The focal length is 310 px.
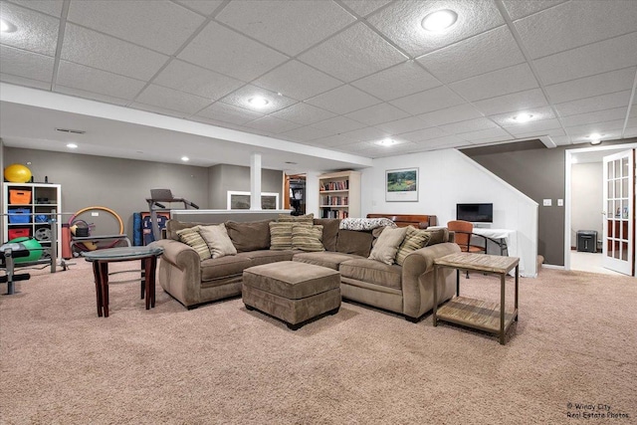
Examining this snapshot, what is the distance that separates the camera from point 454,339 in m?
2.47

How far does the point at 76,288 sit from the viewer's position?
4008mm

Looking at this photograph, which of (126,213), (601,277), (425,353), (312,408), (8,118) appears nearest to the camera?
(312,408)

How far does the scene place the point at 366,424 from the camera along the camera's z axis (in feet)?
4.89

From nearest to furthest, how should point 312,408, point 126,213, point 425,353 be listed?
point 312,408 → point 425,353 → point 126,213

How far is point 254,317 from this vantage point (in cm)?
296

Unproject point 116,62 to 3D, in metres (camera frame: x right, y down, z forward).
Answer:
(-1.71, -1.28, 2.59)

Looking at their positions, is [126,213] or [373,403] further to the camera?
[126,213]

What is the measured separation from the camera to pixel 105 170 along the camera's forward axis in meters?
7.46

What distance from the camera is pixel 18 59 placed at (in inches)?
98.7

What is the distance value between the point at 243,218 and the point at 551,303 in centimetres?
430

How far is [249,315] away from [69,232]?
5.90m

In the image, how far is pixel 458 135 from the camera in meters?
5.09

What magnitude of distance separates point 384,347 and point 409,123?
322 centimetres

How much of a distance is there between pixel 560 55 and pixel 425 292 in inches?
88.2

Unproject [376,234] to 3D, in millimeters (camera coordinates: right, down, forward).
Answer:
(747, 281, 3914)

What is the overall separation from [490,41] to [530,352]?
7.59 ft

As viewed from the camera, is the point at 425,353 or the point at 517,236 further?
the point at 517,236

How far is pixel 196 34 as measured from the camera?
2184mm

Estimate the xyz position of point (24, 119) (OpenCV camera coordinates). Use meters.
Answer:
(-3.49, -1.10, 3.62)

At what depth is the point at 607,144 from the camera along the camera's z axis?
530cm

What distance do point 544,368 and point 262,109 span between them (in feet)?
12.2

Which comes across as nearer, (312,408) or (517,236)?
(312,408)
